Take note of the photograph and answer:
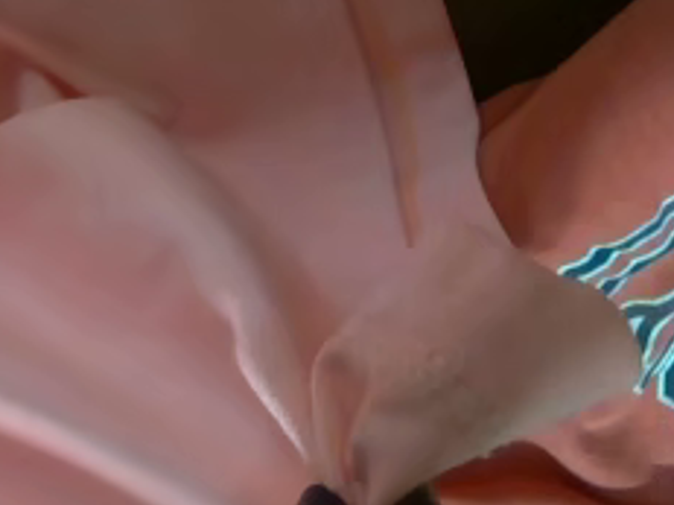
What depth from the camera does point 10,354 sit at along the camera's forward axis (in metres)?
0.254

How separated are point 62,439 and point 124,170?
0.074m

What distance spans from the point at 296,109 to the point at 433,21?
4.0 centimetres

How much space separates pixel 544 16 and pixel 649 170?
5.0 centimetres

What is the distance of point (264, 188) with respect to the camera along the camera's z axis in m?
0.236

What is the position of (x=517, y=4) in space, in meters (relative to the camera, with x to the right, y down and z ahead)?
(0.040, -0.054, 0.204)

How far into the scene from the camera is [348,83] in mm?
222

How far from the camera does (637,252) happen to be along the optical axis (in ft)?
0.592

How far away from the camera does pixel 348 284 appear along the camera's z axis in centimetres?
23.8

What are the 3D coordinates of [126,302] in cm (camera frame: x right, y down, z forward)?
(-5.4, 1.3, 24.8)

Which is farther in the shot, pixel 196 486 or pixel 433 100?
pixel 196 486

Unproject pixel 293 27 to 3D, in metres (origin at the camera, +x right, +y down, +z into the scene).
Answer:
(-0.010, -0.051, 0.215)

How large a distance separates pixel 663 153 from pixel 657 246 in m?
0.019

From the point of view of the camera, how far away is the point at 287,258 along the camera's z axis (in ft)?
0.789

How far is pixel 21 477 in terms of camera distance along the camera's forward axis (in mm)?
258

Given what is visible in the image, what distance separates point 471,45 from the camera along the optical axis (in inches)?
8.24

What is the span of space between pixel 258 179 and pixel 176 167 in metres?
0.021

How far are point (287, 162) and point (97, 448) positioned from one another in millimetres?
91

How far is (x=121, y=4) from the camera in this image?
0.698 ft

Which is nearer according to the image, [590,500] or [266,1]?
[266,1]
